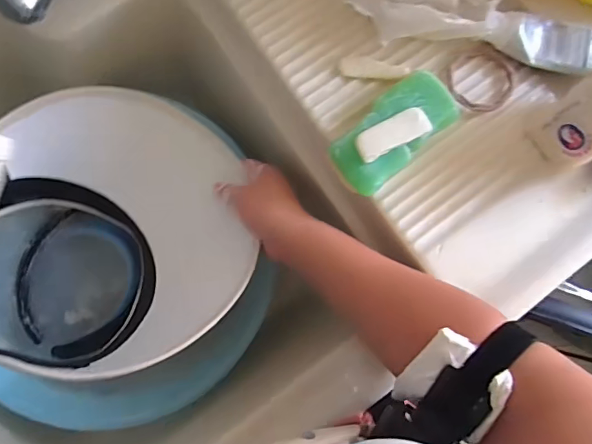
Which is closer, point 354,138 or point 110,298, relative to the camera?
point 354,138

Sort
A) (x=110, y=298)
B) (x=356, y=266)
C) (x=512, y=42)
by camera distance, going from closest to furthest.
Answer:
(x=356, y=266), (x=512, y=42), (x=110, y=298)

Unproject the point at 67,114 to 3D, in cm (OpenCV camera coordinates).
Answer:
(-21.6, -10.1, 43.5)

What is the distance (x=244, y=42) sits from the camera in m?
0.402

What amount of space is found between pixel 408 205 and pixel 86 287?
1.151ft

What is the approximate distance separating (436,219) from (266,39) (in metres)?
0.205

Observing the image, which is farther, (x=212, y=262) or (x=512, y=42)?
(x=212, y=262)

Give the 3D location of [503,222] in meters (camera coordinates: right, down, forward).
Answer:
(0.172, 0.000, 0.390)

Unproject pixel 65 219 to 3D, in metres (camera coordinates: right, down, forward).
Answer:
(-0.250, -0.003, 0.501)

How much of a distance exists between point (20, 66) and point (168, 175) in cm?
21.8

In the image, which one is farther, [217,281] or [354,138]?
[217,281]

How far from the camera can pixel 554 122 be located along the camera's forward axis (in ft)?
1.210

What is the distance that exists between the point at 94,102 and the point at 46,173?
0.083m

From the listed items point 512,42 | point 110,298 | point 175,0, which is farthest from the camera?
point 110,298

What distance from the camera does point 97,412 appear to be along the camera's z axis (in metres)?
0.469

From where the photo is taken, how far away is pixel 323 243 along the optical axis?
375 mm

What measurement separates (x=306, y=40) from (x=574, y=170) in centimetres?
25.0

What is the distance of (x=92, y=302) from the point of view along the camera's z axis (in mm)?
501

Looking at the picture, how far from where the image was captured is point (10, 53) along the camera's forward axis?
1.622 ft

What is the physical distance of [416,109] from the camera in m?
0.370

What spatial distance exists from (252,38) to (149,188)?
18.1 centimetres

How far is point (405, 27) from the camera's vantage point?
0.378 metres

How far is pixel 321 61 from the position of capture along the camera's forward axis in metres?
0.389
